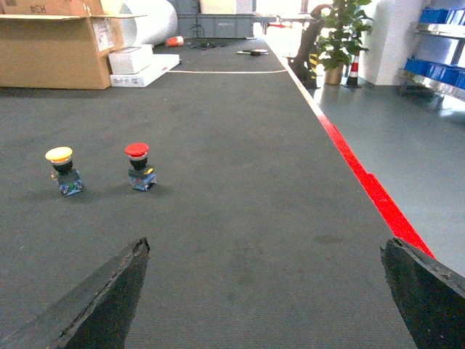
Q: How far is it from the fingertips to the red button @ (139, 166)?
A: About 17.0 in
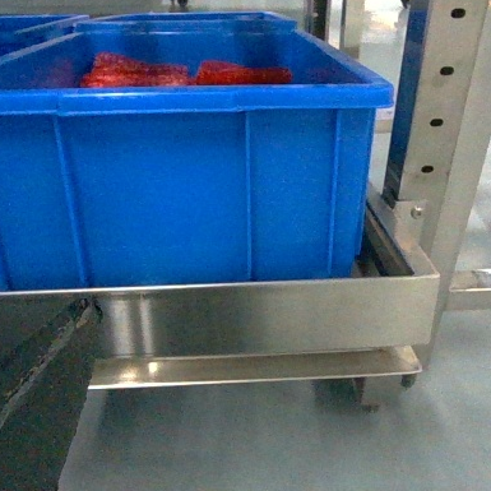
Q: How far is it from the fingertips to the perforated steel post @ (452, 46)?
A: About 16.0 in
